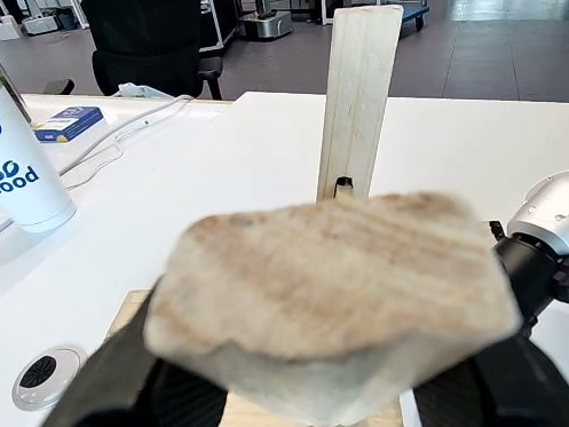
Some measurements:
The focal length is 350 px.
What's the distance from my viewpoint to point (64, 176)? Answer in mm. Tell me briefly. Roughly 582 mm from the viewpoint.
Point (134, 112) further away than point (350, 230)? Yes
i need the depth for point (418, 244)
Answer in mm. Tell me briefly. It's 59 mm away.
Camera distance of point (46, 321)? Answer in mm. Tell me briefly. Point (46, 321) sits about 351 mm away.
